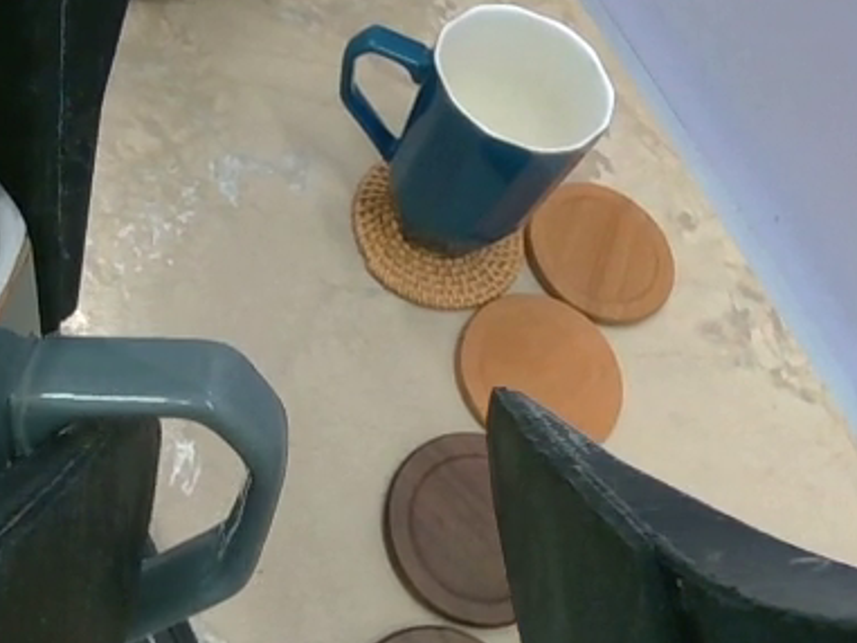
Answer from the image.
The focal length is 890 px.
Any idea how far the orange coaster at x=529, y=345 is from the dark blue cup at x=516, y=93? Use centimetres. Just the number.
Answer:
12.9
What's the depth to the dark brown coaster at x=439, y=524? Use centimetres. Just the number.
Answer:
40.8
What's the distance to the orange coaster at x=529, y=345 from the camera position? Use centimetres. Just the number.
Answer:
46.2
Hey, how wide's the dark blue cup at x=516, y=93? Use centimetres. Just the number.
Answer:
11.1
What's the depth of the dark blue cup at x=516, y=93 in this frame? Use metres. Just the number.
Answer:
0.425
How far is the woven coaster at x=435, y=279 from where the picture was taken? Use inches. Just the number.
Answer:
18.4
